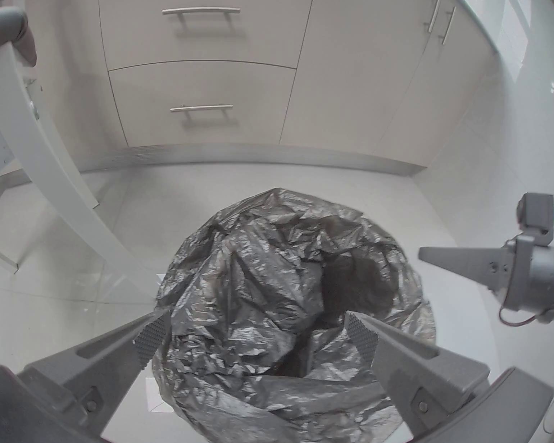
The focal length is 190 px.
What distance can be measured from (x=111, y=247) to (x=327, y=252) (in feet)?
0.788

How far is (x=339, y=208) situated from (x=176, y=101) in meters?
0.456

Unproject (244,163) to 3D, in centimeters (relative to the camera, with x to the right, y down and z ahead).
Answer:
(-11.3, -20.9, 65.0)

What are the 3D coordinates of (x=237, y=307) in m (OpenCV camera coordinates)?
(-0.030, 0.070, 0.138)

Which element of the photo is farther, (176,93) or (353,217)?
(176,93)

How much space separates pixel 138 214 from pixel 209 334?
469mm

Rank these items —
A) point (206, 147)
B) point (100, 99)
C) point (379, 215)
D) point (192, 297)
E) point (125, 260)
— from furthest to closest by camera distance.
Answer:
point (379, 215) > point (206, 147) > point (100, 99) > point (125, 260) > point (192, 297)

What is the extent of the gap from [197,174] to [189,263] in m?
0.495

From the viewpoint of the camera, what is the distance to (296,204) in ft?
0.647

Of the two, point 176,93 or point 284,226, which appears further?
point 176,93

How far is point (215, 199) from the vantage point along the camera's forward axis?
51.6 cm

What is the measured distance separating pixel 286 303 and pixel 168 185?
52.6 cm

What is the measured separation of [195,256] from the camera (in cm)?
15.4

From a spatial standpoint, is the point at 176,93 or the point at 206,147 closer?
the point at 176,93

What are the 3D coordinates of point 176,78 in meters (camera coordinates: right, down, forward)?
(-0.223, -0.339, 0.328)

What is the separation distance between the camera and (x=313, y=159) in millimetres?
717

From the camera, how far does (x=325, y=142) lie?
591 millimetres

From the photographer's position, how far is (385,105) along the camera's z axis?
50.4 centimetres

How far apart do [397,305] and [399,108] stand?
0.656m

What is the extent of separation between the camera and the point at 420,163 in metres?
0.767

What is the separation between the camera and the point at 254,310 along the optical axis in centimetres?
14.9

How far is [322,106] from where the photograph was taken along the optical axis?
0.483m

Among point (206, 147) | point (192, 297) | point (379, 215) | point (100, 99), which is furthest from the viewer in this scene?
point (379, 215)
